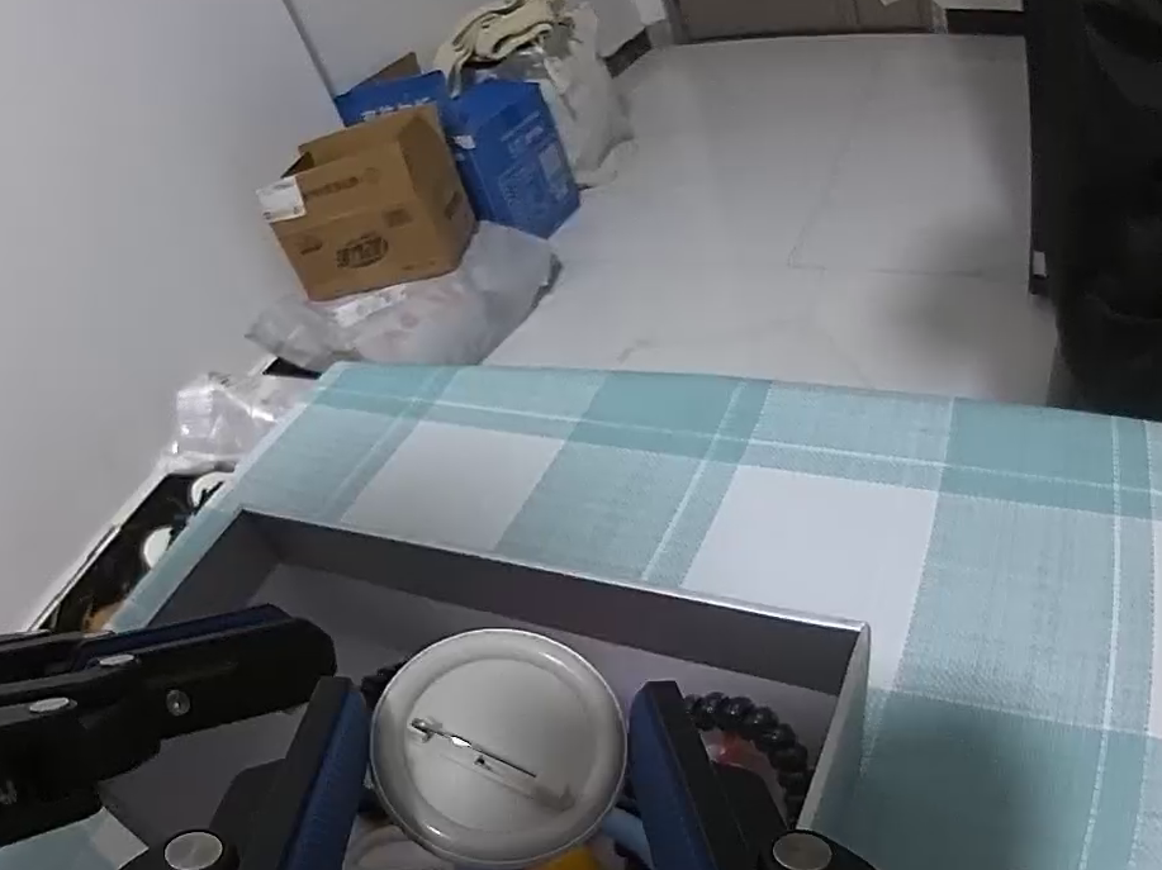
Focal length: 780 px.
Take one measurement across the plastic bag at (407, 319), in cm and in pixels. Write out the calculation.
Real size ≈ 44.8 cm
Opposite edges: (293, 363), (557, 263)
Size in pixels = √((557 − 293)² + (363 − 263)²) = 282 px
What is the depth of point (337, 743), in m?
0.101
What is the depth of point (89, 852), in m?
0.227
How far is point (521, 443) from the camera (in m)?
0.309
